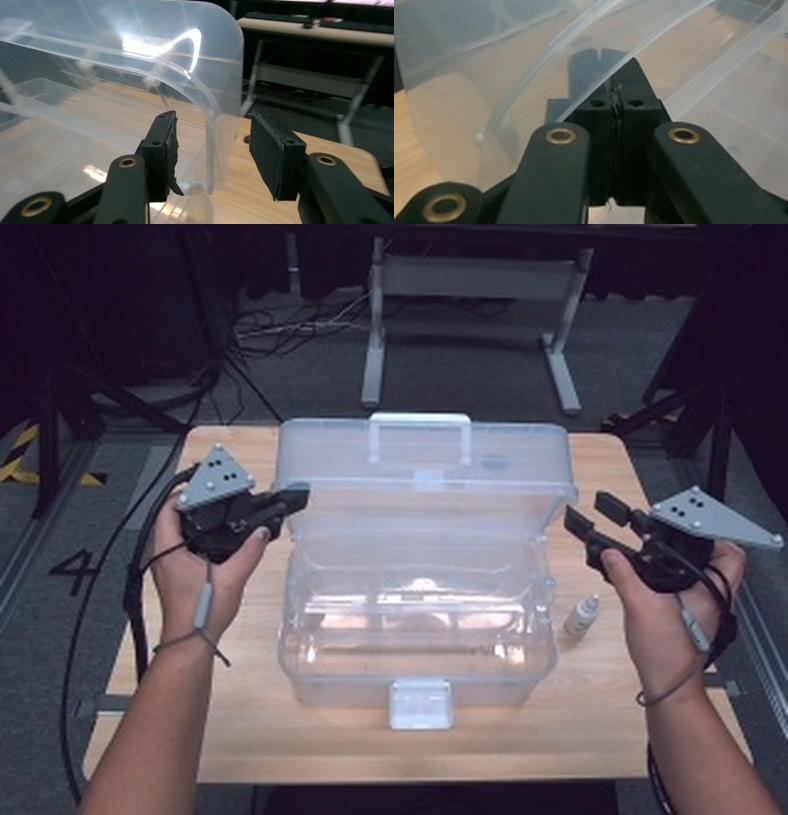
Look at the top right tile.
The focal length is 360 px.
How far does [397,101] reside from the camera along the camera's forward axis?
0.453 meters

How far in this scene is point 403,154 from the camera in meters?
0.392

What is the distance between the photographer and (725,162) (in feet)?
0.230

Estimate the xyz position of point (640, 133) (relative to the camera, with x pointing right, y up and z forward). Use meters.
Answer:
(0.012, -0.005, 0.086)

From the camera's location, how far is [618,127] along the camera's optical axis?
0.086 meters

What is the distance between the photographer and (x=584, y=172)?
0.067m

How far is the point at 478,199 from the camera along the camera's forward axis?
0.061 metres

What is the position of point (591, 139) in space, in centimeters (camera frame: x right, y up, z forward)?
(0.0, -0.6, 7.7)

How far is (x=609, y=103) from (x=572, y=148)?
0.059 ft

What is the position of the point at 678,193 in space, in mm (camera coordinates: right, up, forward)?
(15, -14, 66)

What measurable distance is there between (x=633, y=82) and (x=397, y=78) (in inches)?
64.91

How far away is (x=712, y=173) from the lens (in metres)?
0.066

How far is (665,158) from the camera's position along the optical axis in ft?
0.236

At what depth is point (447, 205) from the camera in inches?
2.41

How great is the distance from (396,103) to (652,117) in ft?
1.488
